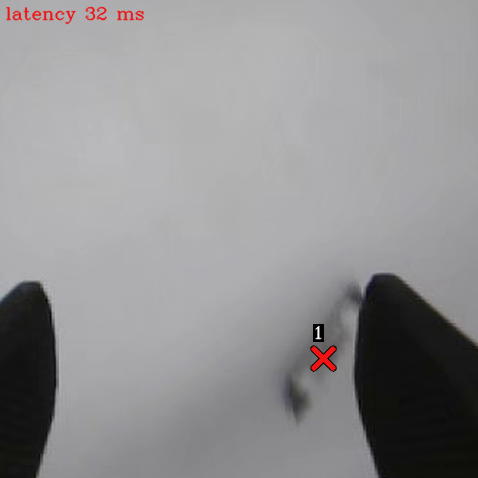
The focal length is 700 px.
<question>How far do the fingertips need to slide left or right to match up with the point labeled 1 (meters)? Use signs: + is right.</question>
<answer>+0.052</answer>
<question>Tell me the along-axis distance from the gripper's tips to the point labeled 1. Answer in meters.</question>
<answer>0.151</answer>
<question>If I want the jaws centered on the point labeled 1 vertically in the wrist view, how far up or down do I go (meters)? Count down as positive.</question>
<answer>+0.125</answer>
